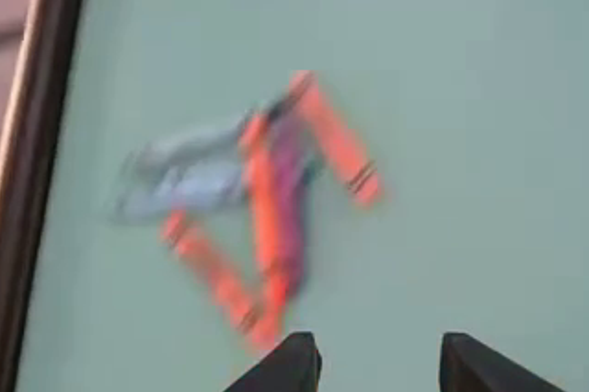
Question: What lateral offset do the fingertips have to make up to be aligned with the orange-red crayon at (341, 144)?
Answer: 2mm left, more or less.

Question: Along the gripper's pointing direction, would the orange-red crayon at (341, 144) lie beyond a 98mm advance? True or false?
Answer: True

